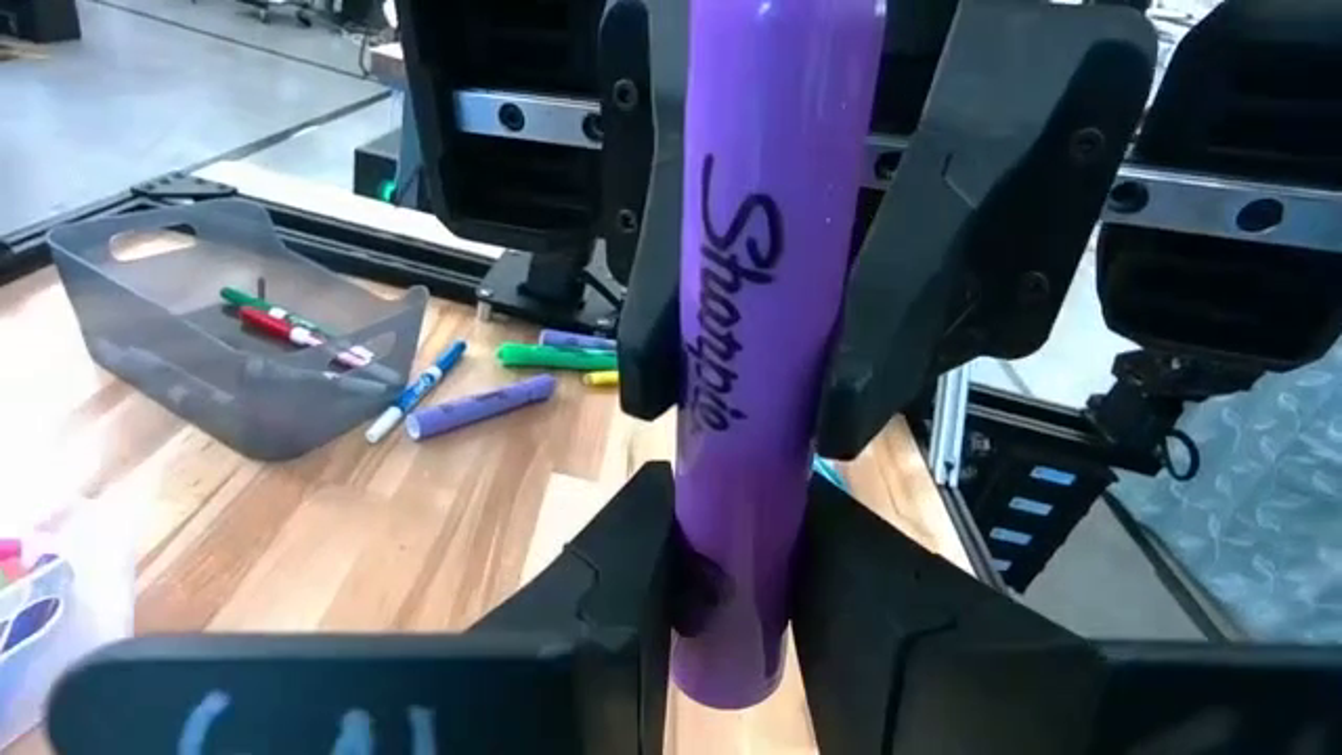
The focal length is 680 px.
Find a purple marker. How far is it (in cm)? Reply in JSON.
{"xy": [435, 420], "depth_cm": 46.2}
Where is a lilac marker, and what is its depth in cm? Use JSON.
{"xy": [552, 336], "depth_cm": 58.9}
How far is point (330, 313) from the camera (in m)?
0.53
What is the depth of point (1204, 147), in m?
0.12
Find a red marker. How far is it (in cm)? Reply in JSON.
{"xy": [263, 321], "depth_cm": 50.5}
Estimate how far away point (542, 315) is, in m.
0.62
